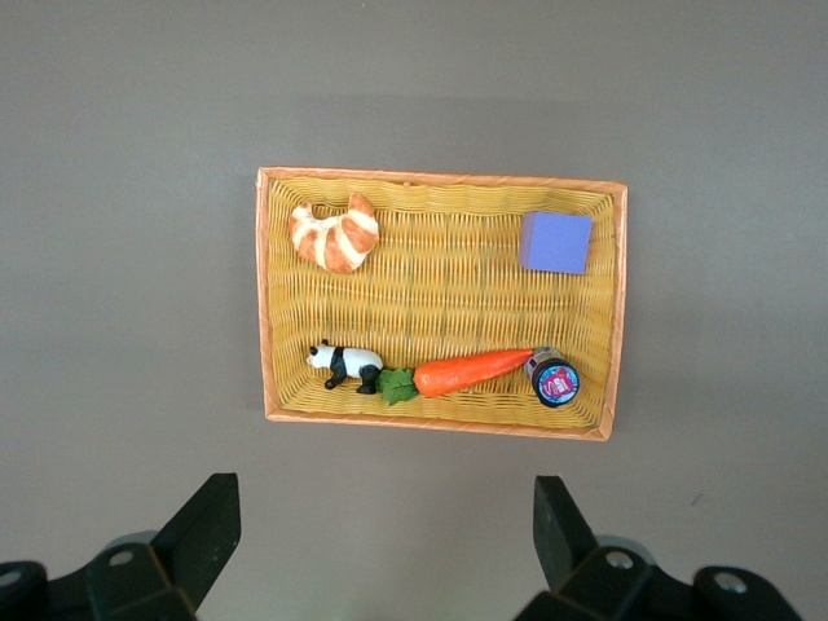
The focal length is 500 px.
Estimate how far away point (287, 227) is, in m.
0.577
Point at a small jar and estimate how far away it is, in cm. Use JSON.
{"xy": [556, 382], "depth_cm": 52.5}
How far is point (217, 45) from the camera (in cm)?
57.6
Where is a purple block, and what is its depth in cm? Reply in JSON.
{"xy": [553, 238], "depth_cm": 52.9}
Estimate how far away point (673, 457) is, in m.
0.627
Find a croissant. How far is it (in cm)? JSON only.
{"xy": [338, 242], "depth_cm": 55.6}
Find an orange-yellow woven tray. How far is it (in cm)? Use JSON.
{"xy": [441, 290], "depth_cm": 60.3}
